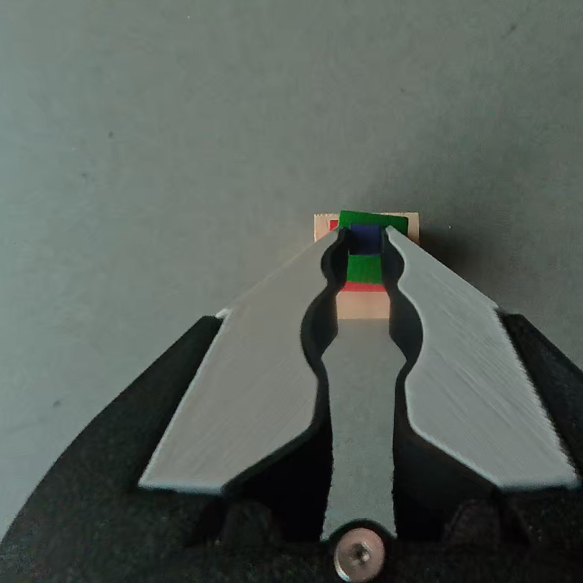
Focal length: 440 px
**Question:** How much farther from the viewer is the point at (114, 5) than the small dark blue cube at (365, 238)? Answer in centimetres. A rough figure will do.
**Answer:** Just about 13 cm.

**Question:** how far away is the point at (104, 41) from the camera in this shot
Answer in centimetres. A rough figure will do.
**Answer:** 28 cm.

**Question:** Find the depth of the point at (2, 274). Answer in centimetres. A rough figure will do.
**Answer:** It's about 29 cm away.

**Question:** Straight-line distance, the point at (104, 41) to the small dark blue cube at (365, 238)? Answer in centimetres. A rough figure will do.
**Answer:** Approximately 23 cm.

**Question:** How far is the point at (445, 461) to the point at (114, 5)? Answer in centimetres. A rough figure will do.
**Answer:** Around 31 cm, point to point.

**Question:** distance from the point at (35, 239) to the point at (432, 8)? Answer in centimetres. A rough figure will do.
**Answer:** Around 27 cm, point to point.

